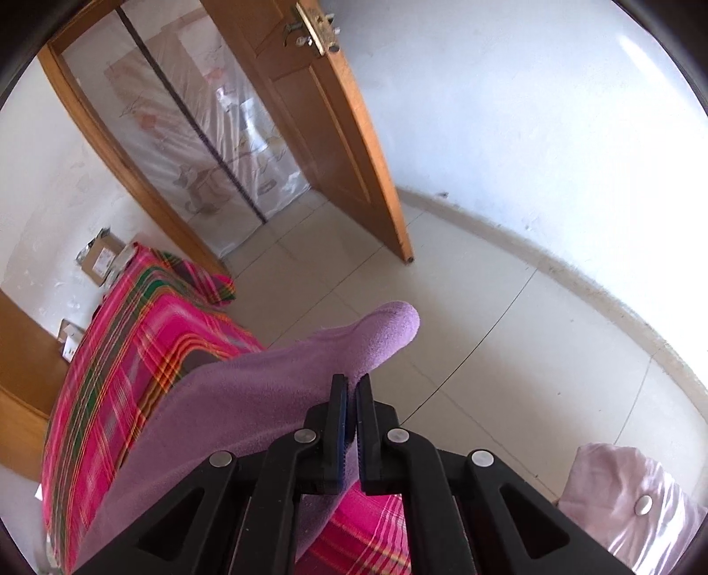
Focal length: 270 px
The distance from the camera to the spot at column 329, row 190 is 134.8 cm.
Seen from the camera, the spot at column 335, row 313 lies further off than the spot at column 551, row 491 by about 59.6 cm.
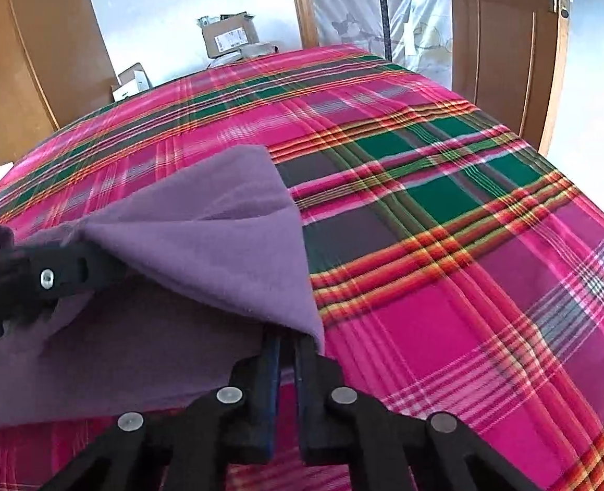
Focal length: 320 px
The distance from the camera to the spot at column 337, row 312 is 14.0 cm.
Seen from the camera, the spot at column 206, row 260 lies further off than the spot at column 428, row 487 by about 6.0 cm.
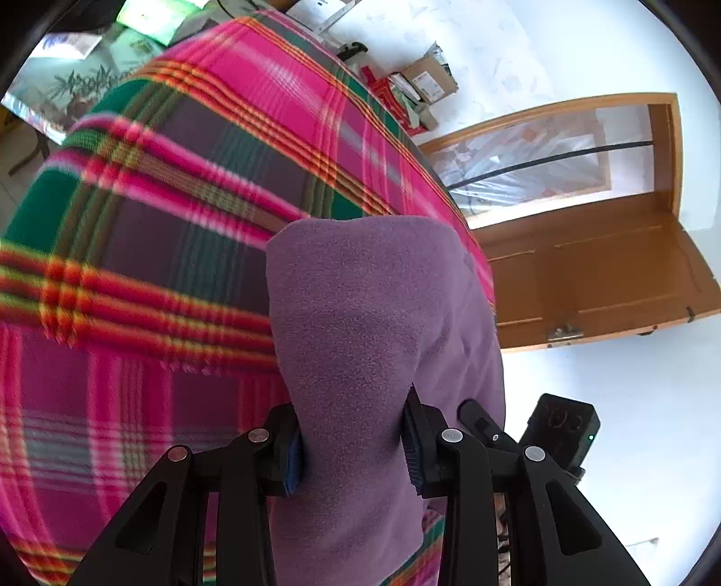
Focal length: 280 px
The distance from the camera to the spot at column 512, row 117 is 110.5 cm.
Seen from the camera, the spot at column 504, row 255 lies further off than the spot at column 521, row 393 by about 18.3 cm.
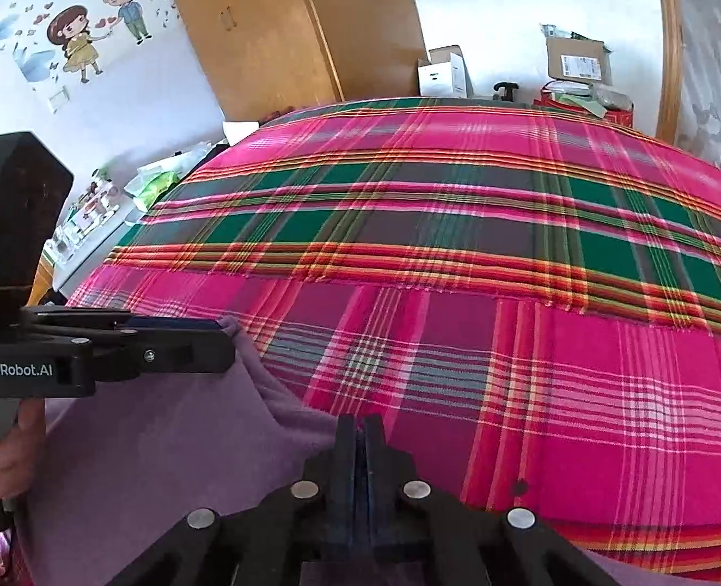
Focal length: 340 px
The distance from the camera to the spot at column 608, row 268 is 15.1 cm.
